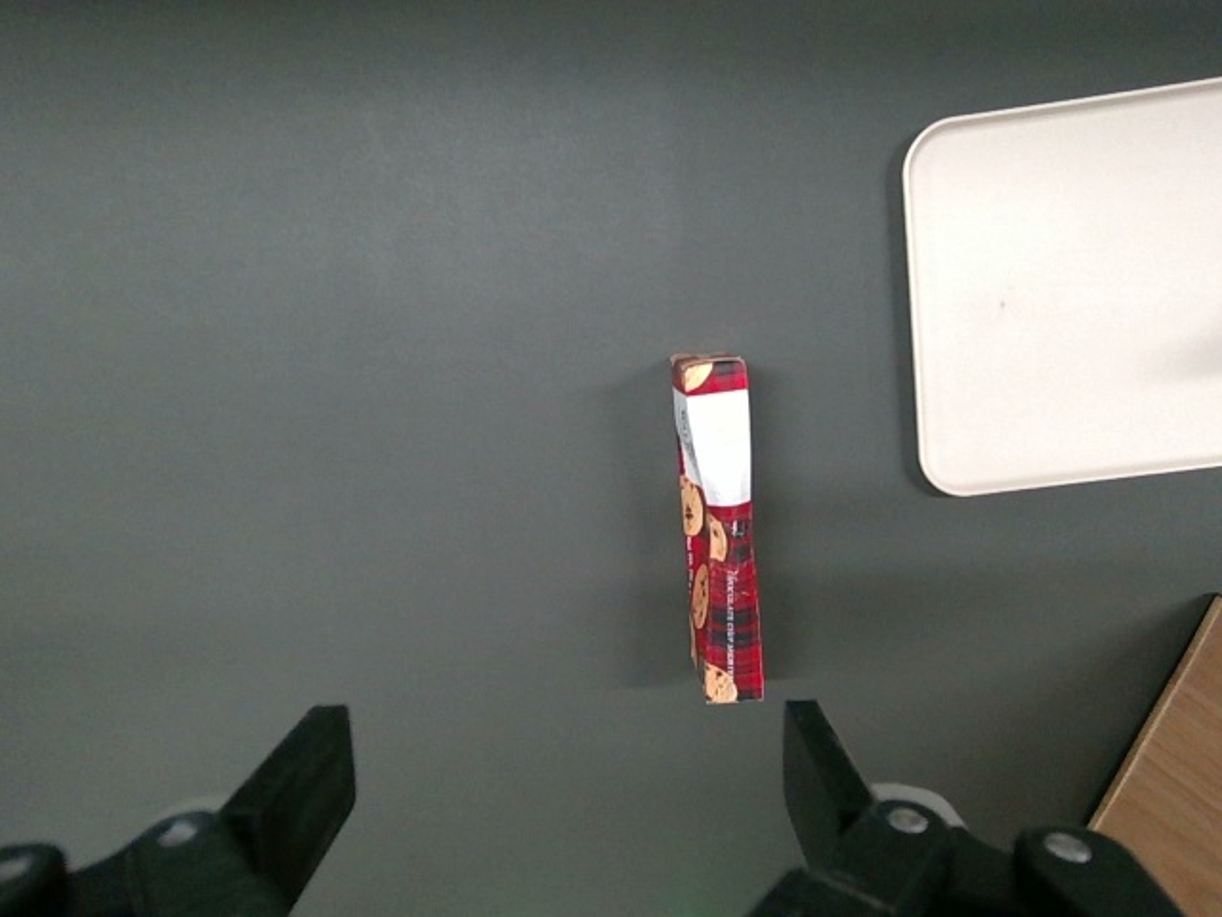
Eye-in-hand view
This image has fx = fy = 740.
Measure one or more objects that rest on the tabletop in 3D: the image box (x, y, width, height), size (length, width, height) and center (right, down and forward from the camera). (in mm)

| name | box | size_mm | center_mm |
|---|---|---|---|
| red cookie box | [672, 353, 92, 350] | [234, 45, 91] | [73, 43, 522] |

